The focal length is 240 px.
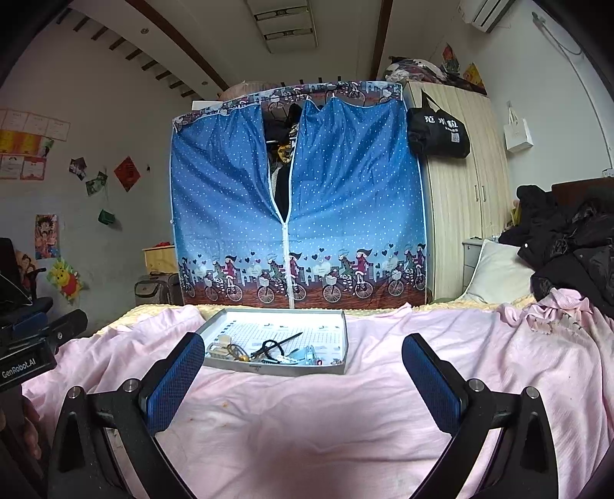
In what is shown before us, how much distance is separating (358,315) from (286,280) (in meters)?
0.678

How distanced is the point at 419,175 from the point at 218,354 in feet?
4.214

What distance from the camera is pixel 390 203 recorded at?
1.142m

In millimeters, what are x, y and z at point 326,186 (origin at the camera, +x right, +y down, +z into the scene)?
(123, -434, 1211)

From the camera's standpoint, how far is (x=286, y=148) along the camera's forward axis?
123.5cm

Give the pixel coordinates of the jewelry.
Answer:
[269,351]

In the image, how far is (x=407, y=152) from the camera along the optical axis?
3.643 feet

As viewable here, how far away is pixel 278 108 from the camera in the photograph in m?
1.223

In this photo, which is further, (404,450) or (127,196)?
(127,196)

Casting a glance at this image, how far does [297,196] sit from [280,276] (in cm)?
44.3

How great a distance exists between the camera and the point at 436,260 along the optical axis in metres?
1.222

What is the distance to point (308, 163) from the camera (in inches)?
46.51

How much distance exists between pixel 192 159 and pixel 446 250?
166.3 cm

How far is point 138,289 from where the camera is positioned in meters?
1.368

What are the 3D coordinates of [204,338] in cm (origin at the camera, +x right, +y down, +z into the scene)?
(-24.9, 17.7, 53.9)

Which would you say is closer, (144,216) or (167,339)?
(167,339)

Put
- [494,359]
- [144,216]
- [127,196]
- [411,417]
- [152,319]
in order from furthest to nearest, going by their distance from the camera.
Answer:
[144,216] > [127,196] > [152,319] > [494,359] > [411,417]

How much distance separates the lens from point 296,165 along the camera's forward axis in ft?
3.909
